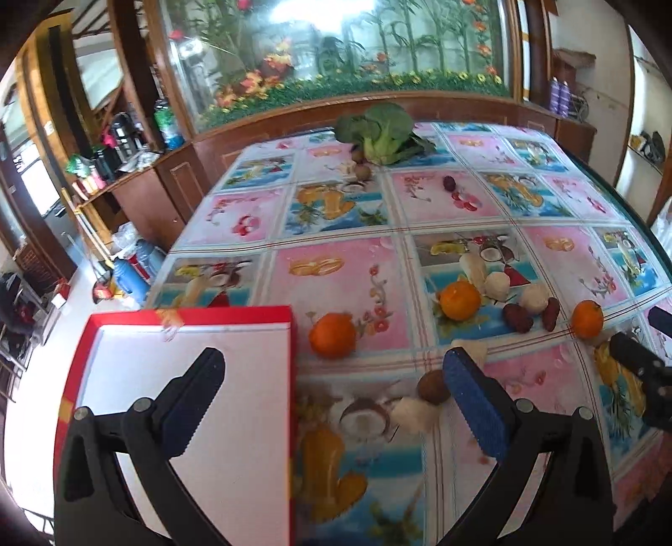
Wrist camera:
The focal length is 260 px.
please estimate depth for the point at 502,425 5.3 centimetres
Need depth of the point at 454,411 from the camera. 14.2 centimetres
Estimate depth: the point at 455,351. 9.4 centimetres
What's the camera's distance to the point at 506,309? 17.3 centimetres
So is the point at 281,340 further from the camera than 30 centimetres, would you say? no
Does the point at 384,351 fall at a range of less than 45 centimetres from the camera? yes
